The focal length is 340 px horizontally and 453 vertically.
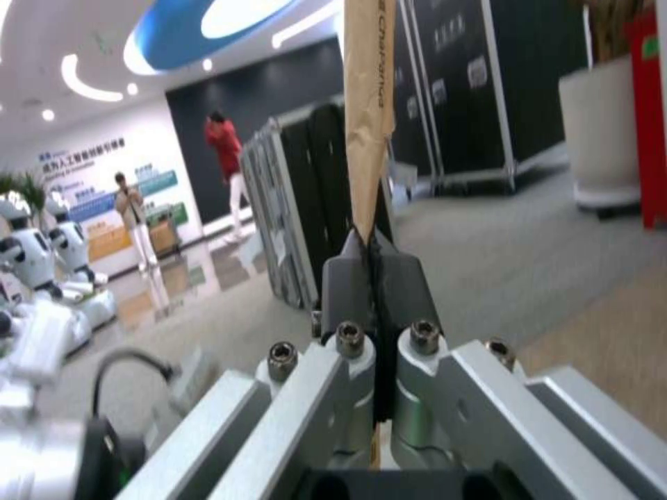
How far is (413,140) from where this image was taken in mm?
2999

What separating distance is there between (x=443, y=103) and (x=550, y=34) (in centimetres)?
70.6

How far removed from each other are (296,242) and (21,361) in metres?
1.186

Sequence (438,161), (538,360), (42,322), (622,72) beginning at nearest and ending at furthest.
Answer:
1. (42,322)
2. (538,360)
3. (622,72)
4. (438,161)

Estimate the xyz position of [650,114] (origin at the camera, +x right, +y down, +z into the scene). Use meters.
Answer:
(1.004, -0.324, 1.072)

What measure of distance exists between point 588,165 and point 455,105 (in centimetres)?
117.1

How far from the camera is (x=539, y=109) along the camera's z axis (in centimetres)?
212.0

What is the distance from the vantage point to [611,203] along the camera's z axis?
130.1cm

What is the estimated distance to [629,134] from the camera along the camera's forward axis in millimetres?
1228

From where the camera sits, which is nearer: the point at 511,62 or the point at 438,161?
the point at 511,62

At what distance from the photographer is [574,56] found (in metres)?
2.140

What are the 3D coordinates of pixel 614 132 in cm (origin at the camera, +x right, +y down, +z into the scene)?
(104.8, -32.9, 126.1)

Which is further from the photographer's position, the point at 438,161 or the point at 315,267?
the point at 438,161

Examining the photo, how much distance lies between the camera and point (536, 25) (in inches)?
80.16

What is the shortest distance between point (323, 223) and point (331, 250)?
95 millimetres

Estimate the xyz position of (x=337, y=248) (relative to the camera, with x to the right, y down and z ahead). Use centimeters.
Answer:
(0.8, -0.4, 148.1)

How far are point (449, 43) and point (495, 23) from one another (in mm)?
380

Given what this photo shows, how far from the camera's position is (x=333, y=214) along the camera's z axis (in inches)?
56.13

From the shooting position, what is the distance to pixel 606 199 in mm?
1320

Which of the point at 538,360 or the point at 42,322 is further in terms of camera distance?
the point at 538,360

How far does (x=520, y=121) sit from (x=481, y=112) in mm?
235

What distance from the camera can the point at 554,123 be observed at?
217.1 centimetres

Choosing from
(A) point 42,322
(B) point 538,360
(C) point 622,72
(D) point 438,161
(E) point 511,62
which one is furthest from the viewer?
(D) point 438,161
